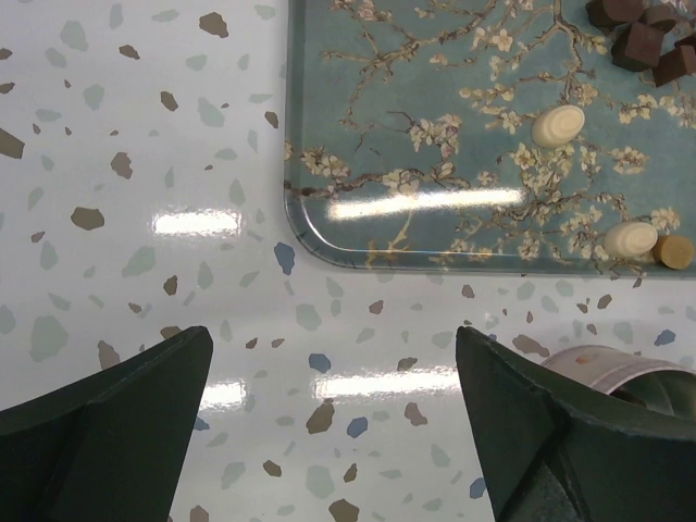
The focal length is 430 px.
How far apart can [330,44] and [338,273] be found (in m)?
0.153

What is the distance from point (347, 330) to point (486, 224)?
12.2 cm

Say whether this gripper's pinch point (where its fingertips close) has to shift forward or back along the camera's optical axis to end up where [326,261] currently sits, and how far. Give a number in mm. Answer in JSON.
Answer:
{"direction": "forward", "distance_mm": 116}

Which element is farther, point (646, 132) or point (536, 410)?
point (646, 132)

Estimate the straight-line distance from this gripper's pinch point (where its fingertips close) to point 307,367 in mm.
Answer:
141

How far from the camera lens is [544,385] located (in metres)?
0.090

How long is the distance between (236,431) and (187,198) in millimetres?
153

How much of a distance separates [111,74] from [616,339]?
39.6 centimetres

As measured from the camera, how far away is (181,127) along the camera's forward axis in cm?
26.9

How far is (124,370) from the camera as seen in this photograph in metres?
0.100

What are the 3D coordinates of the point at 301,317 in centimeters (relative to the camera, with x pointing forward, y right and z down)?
(28.0, -3.5, 3.5)

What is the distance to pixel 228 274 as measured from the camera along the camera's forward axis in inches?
10.74

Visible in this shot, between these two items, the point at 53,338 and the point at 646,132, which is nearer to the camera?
the point at 53,338

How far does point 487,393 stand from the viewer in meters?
0.115

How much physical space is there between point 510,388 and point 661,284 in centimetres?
30.3

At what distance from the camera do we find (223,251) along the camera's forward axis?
273 mm

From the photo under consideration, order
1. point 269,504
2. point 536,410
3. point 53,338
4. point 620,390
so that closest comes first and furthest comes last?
1. point 536,410
2. point 53,338
3. point 269,504
4. point 620,390

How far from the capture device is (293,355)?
0.279 metres

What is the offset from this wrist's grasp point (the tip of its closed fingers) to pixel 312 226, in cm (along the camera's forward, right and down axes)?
(12.9, -1.9, -4.9)

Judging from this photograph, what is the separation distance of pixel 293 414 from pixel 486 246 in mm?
175

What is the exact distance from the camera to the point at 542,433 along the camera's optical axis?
0.275ft

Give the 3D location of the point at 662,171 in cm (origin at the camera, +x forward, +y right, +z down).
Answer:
(31.9, 23.5, -7.1)

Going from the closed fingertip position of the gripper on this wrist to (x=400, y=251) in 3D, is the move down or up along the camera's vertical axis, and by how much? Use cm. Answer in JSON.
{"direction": "up", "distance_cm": 3.3}

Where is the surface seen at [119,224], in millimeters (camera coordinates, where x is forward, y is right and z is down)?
(262, -147, -25)

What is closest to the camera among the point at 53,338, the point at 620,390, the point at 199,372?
the point at 199,372

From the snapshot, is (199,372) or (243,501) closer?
(199,372)

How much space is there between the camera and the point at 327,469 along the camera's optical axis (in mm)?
282
